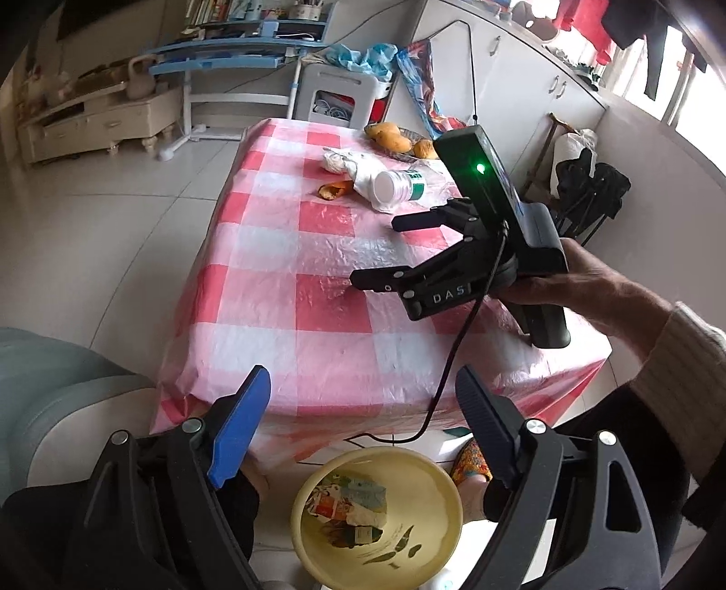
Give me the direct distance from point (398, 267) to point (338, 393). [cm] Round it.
It comes to 10 centimetres.

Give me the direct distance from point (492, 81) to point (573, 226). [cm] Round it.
It comes to 83 centimetres.

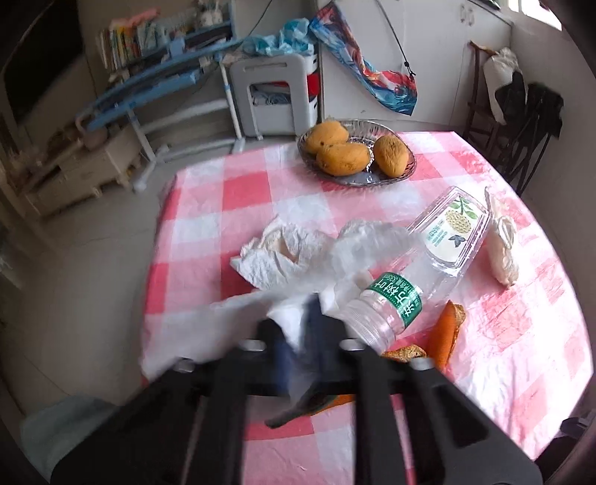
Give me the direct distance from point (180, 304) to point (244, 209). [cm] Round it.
It comes to 12 centimetres.

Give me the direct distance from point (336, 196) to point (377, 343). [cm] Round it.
It comes to 17 centimetres.

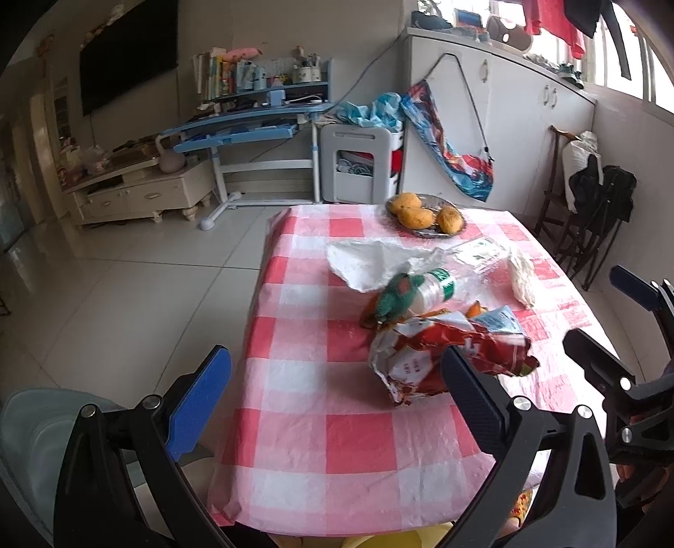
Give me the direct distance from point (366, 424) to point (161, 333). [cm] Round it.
It comes to 89 centimetres.

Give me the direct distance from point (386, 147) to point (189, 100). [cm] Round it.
It comes to 131 centimetres.

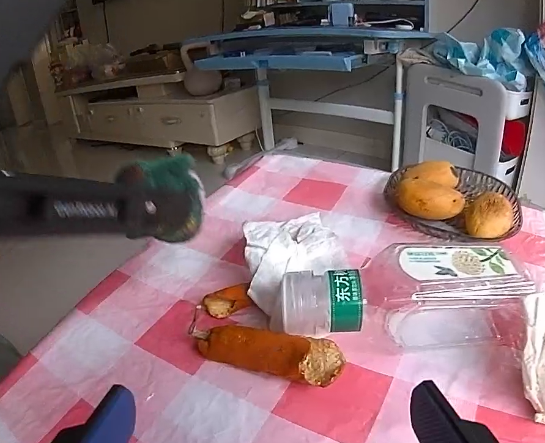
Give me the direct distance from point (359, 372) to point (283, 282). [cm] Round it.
It comes to 7 centimetres.

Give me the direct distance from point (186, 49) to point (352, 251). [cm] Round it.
It comes to 148 centimetres.

